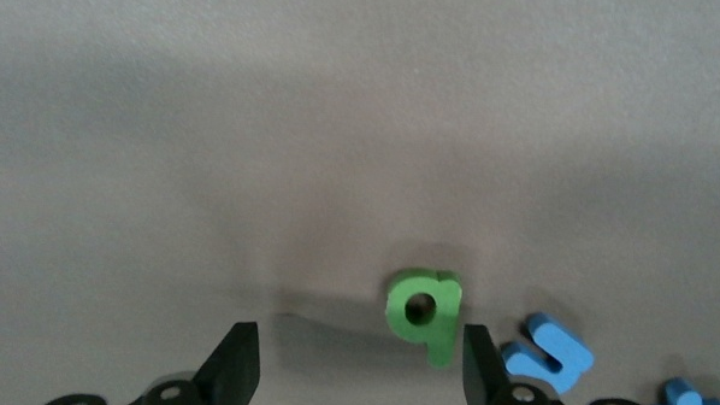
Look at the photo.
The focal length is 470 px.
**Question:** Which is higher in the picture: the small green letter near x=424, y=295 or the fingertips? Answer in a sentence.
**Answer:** In the picture, the small green letter near x=424, y=295 appears higher than the fingertips.

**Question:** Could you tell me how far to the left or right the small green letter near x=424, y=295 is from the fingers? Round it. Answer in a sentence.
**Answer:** The TCP must translate sideways to align with the small green letter near x=424, y=295, by 1 in right.

